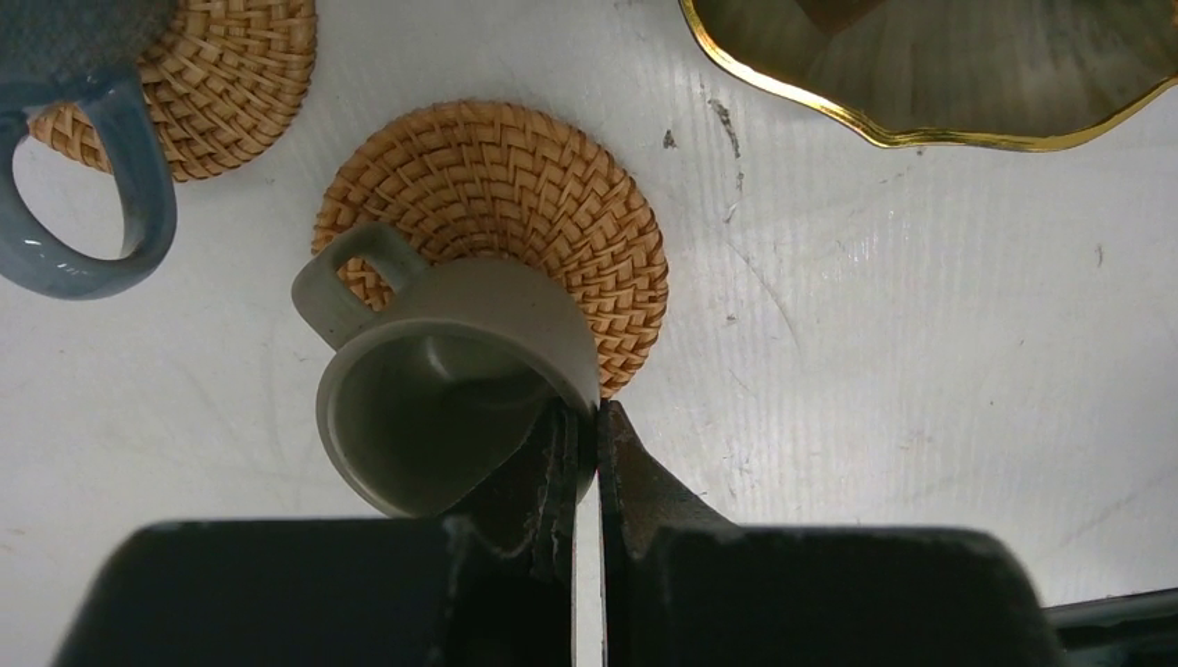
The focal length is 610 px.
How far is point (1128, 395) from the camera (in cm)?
21.1
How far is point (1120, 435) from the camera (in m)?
0.219
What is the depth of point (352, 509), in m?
0.226
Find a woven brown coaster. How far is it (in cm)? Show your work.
Position in the image: (488, 179)
Edges: (360, 148), (666, 300)
Size in the image = sqrt((666 - 360)**2 + (300 - 148)**2) = 342 px
True size ~ 9.6 cm
Depth = focal length * true size / size in the image = 610 * 9.6 / 342 = 17.1 cm
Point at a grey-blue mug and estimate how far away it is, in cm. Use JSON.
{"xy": [75, 42], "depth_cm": 11.6}
